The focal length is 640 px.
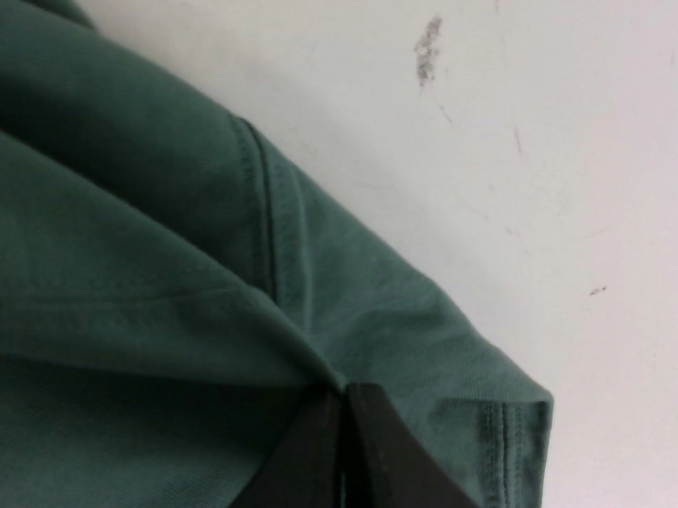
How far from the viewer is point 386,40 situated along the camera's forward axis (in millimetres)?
188

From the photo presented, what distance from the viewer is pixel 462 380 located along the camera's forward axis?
0.178m

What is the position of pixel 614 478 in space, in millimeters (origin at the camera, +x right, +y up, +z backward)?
(89, -73, -210)

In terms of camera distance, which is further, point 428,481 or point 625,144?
point 625,144

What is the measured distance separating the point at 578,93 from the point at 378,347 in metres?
0.112

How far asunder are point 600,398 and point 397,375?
81 mm

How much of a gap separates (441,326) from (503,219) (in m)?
0.046

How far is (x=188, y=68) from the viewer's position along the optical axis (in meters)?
0.165

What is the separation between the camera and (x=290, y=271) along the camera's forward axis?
0.150 meters

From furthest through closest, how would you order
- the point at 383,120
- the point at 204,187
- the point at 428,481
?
the point at 383,120, the point at 204,187, the point at 428,481

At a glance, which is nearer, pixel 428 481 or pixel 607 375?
pixel 428 481

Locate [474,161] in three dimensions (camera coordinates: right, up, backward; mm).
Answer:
(41, 28, -197)

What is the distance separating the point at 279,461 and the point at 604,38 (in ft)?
0.632

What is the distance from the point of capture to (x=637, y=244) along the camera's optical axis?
0.219m

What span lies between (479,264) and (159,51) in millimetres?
108

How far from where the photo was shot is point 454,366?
176 millimetres

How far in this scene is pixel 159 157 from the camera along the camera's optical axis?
0.460 feet

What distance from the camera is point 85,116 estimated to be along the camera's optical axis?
0.444 ft

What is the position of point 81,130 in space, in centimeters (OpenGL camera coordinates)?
(-5.5, 2.6, -13.6)

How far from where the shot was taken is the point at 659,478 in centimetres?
21.7

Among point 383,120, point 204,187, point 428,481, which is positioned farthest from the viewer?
point 383,120

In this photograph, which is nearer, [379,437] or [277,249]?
[379,437]

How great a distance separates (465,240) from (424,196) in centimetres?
1.9
